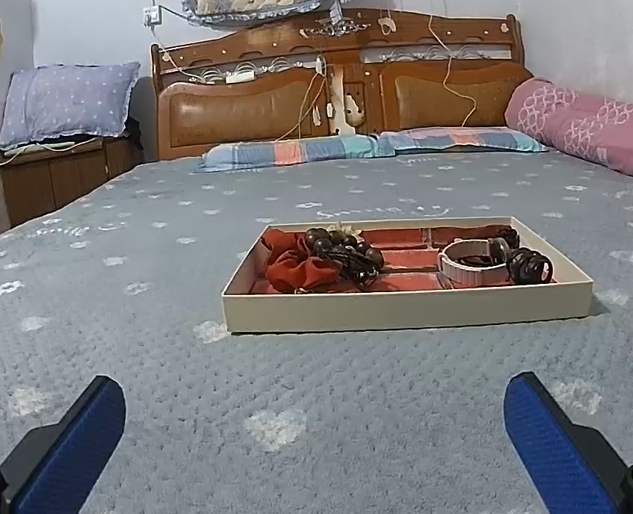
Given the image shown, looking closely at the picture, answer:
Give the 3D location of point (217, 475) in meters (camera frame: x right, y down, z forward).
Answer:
(-0.054, 0.121, 0.231)

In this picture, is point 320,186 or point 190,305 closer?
point 190,305

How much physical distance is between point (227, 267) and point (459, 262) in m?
0.28

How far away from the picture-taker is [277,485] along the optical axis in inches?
8.79

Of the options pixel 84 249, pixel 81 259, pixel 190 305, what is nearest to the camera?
pixel 190 305

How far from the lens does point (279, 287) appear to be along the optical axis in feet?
1.54

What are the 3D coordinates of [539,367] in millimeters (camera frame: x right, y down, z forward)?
(162, 81, 302)

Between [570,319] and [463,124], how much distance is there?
1.73 metres

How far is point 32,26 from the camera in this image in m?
1.92

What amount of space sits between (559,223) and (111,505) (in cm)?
68.5

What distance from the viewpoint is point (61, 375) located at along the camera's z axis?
324 millimetres

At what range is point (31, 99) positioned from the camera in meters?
1.74

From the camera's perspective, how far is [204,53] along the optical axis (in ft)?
6.53

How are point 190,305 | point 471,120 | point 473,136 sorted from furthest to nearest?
1. point 471,120
2. point 473,136
3. point 190,305

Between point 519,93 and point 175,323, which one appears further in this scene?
point 519,93

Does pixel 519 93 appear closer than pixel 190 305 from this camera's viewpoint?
No

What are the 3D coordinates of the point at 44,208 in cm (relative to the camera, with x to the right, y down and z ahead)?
(-121.2, -21.1, 180.1)

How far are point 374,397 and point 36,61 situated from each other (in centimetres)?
254.8

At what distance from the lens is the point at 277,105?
1.93 meters

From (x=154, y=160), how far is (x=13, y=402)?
1902mm

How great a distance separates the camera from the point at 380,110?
6.419 ft

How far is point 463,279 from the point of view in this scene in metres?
0.46

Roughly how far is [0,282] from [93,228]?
0.30 metres
